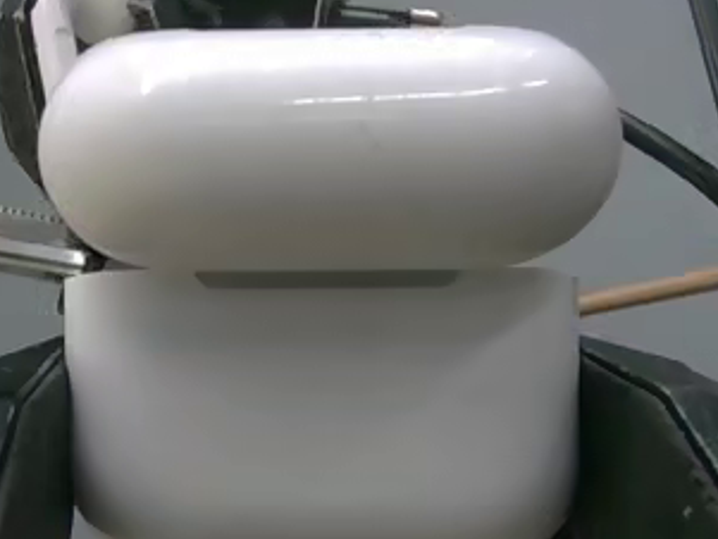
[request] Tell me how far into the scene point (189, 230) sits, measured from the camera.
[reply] roughly 80 millimetres
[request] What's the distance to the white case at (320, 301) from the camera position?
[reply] roughly 89 millimetres
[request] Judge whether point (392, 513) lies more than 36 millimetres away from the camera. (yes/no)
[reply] yes
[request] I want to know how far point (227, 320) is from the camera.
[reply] roughly 88 millimetres
